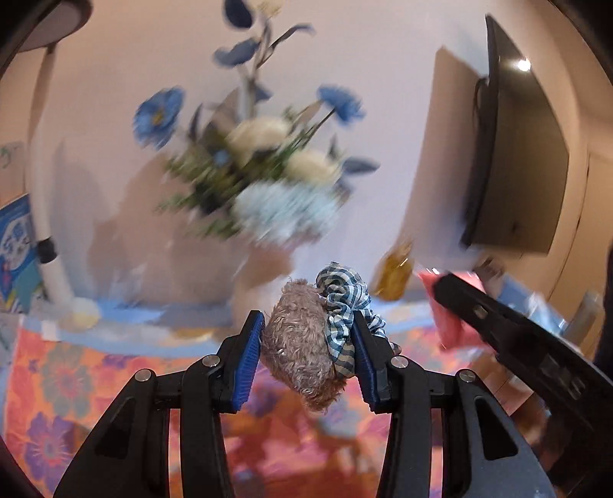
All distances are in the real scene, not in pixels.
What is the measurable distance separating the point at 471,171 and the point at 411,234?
9.02 inches

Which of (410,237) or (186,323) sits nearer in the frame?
(186,323)

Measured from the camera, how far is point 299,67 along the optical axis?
24.4 centimetres

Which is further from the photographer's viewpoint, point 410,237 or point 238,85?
point 410,237

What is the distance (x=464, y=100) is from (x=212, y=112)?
488 millimetres

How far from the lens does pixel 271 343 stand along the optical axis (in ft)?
0.345

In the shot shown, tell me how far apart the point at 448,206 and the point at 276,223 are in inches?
16.76

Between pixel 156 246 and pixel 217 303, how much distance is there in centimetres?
14.3

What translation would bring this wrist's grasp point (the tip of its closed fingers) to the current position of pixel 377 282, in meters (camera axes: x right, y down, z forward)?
(0.156, 0.022, 0.346)

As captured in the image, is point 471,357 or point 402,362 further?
point 471,357

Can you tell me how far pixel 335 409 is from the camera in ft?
0.767

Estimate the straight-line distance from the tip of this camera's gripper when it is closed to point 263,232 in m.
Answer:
0.095

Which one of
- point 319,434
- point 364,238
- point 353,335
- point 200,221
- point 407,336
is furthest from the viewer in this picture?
point 364,238

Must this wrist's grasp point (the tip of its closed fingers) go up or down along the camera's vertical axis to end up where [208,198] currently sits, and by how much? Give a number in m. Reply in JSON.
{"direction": "up", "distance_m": 0.095}

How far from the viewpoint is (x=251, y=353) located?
0.089 metres

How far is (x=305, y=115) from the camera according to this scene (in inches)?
10.06

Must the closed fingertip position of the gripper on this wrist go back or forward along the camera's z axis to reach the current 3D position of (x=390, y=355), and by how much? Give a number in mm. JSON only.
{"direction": "back", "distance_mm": 51}

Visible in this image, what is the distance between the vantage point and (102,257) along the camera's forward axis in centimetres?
27.4

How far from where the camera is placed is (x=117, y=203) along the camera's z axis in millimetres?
252

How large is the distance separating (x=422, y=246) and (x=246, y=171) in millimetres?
412

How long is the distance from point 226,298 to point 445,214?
481mm

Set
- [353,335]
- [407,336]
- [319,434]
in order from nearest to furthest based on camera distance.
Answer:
[353,335], [319,434], [407,336]

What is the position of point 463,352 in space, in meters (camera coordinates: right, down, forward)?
(0.287, 0.175, 0.325)

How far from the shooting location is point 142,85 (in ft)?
0.621

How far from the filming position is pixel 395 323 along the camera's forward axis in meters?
0.392

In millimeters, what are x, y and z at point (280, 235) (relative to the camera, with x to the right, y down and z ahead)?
(-21, -18, 205)

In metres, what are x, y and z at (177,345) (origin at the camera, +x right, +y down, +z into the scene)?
(-0.176, 0.125, 0.276)
